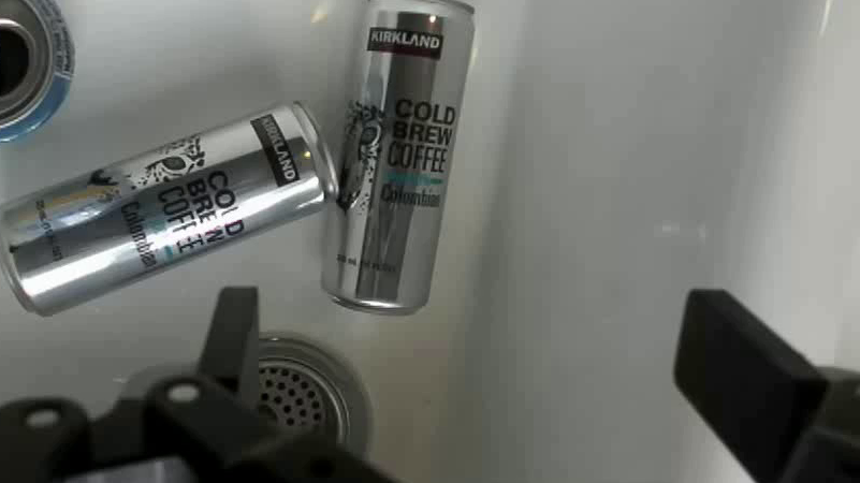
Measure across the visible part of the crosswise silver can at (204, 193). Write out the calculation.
Real span ≈ 15.8 cm
Edges: (2, 269), (325, 148)
Apparent span = √((325 − 2)² + (269 − 148)²) = 345 px
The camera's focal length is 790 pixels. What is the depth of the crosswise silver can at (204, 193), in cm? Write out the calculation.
Depth = focal length × real span ÷ apparent span = 790 × 15.8 ÷ 345 = 36.2 cm
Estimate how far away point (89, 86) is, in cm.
39.2
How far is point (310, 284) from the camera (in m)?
0.43
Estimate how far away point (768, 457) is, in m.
0.13
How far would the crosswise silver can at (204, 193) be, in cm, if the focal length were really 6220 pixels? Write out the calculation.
Depth = focal length × real span ÷ apparent span = 6220 × 15.8 ÷ 345 = 284.9 cm
